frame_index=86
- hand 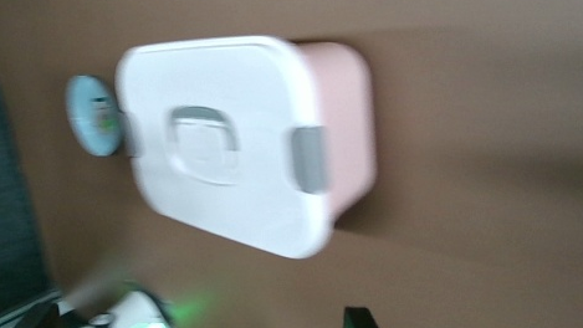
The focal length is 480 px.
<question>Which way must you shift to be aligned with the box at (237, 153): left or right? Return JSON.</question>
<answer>{"answer": "right"}</answer>
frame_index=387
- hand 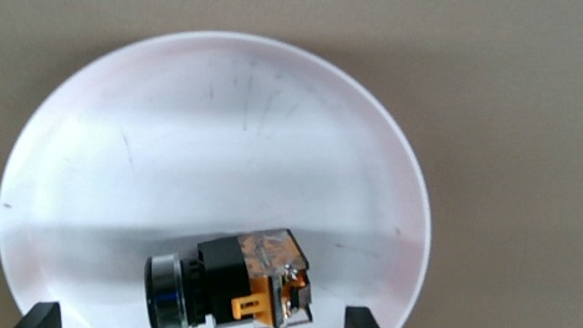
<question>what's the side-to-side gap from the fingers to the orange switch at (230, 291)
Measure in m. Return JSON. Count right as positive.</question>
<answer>{"right_m": 0.008}</answer>
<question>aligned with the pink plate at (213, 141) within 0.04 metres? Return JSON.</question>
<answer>{"answer": false}</answer>
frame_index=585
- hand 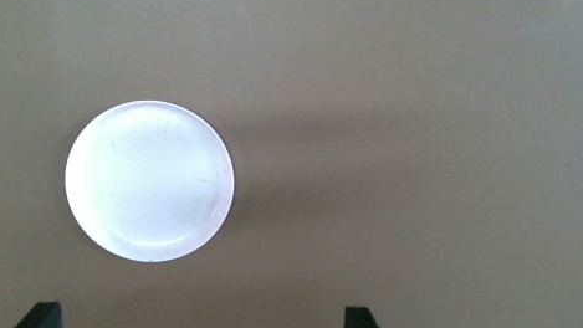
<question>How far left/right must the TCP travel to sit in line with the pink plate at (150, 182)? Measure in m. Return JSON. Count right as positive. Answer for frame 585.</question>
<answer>{"right_m": -0.086}</answer>
